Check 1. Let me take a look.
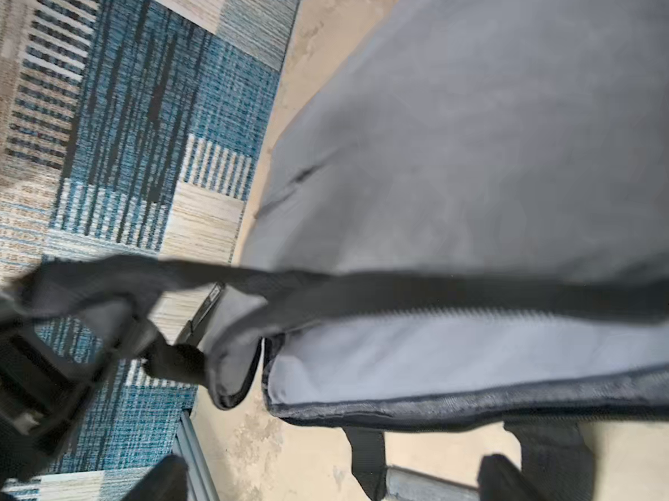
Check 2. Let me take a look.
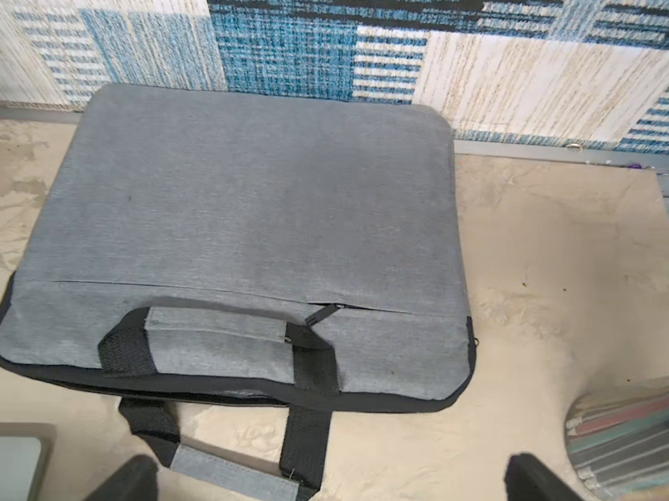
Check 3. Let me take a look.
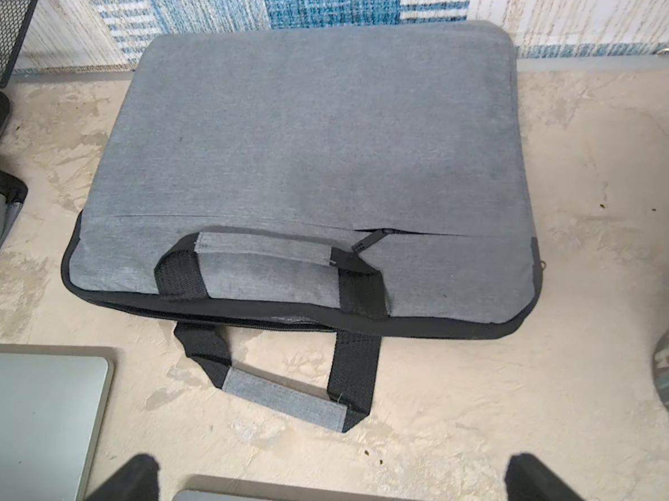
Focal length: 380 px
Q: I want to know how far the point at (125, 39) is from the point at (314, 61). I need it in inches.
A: I get 10.0 in.
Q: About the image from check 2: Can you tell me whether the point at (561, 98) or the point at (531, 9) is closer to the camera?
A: That's the point at (531, 9).
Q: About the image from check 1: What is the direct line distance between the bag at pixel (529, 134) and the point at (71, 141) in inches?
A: That's roughly 22.6 in.
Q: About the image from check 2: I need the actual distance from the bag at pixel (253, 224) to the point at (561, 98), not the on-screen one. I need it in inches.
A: It comes to 14.2 in.
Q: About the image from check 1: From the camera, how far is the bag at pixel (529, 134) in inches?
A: It's roughly 7.2 in from the lens.
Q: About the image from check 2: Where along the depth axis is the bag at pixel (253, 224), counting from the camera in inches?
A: The bag at pixel (253, 224) sits about 14.4 in away.
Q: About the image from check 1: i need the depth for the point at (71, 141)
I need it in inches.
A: 20.7 in from the camera.
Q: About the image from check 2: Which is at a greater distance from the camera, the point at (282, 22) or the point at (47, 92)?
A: Probably the point at (47, 92).
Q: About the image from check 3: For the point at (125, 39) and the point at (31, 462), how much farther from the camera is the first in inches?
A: That's about 7.0 in.
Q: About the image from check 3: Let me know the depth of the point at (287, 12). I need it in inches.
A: Close to 16.8 in.
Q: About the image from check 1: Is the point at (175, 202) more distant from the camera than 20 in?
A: yes
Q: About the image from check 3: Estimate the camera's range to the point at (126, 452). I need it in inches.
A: Approximately 11.9 in.
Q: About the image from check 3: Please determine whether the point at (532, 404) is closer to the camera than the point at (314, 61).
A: yes
